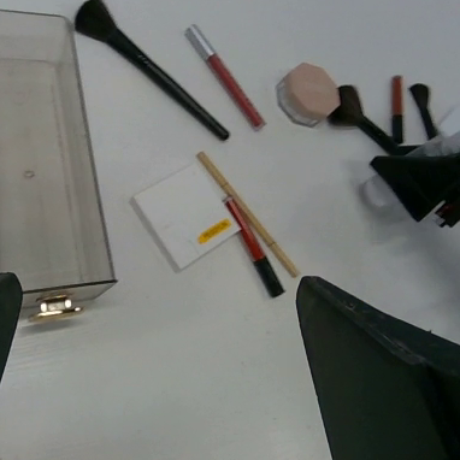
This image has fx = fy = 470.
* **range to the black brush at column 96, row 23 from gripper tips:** 0.368 m
